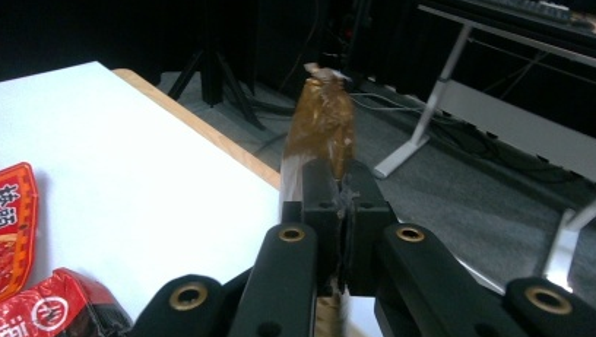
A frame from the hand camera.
**Question:** Say whether the surface at (121, 242) sits closer to the lens than the surface at (262, 193) does.
**Answer:** yep

**Question:** What's the z-distance of the surface at (270, 171) from the camera, in cm? A rough figure will do. Use a full sentence.
**Answer:** From where the picture was taken, the surface at (270, 171) is about 48 centimeters away.

**Question:** Is it the surface at (139, 308) or the surface at (276, 291) that's closer to the camera? Use a full sentence.
**Answer:** Of the surface at (276, 291) and the surface at (139, 308), the one nearer the lens is the surface at (276, 291).

**Question:** Checking: how far is the surface at (57, 72) from my camera right now, in cm? A rough figure will do. Use a full sentence.
**Answer:** The range from the camera to the surface at (57, 72) is 58 centimeters.

**Question:** What's the straight distance from the surface at (101, 225) over to the surface at (276, 291), in cm? A rough figure will do. Use a full sentence.
**Answer:** As the crow flies, the surface at (101, 225) to the surface at (276, 291) is 37 centimeters.

